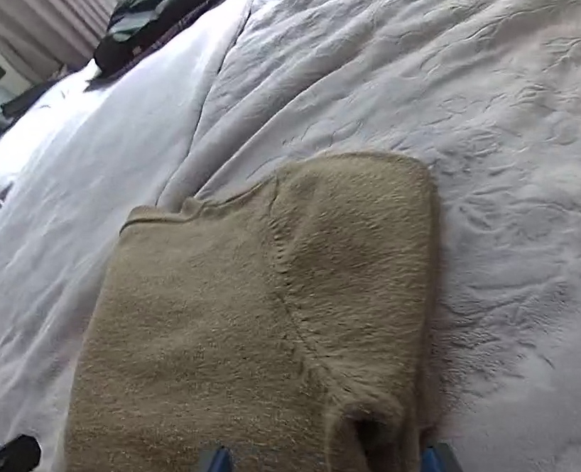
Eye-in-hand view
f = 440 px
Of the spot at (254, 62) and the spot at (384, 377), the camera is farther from the spot at (254, 62).
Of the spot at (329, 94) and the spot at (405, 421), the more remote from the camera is the spot at (329, 94).
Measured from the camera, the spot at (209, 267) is 266 mm away.
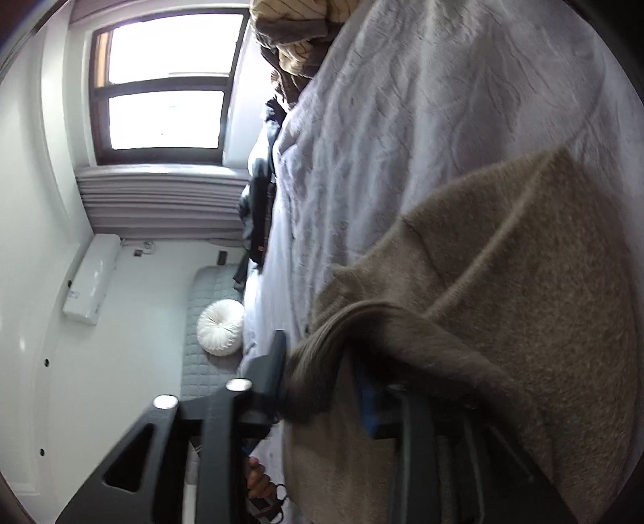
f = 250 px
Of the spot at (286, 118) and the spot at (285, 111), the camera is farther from the spot at (285, 111).
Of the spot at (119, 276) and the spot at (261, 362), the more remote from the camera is the spot at (119, 276).
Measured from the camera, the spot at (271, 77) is 606 mm away.
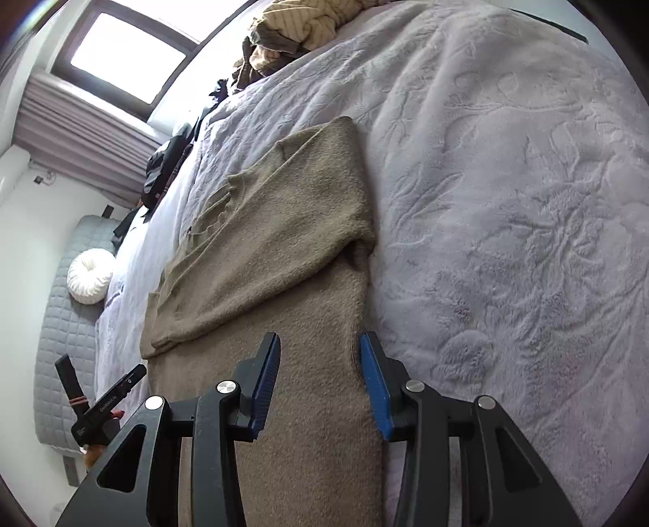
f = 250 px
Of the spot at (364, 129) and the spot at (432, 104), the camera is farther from the spot at (364, 129).
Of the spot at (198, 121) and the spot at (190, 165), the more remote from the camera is the spot at (198, 121).
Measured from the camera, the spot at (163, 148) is 824 mm away.
